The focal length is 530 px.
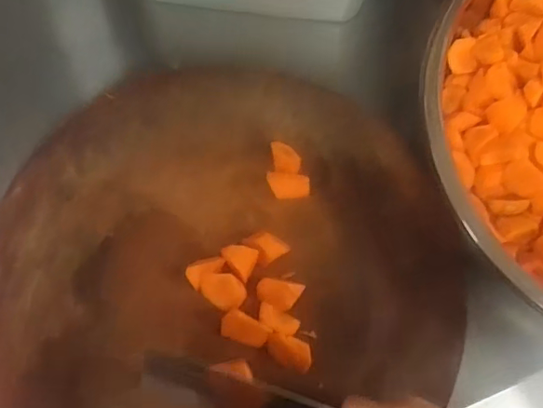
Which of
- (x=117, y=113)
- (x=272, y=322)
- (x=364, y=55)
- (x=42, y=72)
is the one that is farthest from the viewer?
(x=364, y=55)

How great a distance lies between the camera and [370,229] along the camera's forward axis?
0.548m

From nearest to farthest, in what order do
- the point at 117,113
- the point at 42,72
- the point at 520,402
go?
the point at 117,113
the point at 42,72
the point at 520,402

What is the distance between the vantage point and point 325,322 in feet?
1.732

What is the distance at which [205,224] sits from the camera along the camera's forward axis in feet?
1.822

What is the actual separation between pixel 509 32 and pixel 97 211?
49.7 cm

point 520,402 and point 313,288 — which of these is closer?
point 313,288

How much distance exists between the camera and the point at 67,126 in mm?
576

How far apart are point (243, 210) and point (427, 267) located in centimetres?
19.7

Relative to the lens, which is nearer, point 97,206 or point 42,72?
point 97,206

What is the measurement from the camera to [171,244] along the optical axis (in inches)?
21.65

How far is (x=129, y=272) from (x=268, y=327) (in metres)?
0.153

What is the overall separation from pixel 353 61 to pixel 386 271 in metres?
0.363

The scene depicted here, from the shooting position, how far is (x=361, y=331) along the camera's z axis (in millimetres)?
525

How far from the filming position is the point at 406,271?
53.9cm

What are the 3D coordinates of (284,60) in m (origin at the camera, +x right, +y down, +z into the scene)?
(0.019, -0.212, 0.784)

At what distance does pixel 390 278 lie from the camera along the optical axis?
1.767ft

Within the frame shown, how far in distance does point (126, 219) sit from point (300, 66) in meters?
0.373

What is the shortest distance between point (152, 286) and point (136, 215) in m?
0.077

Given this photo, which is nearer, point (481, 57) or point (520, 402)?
point (481, 57)

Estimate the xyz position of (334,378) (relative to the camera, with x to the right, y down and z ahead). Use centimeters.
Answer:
(6.1, 16.9, 51.2)

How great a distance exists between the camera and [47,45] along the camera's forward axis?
692mm

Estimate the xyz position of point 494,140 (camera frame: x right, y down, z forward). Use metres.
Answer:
(0.235, -0.067, 0.561)
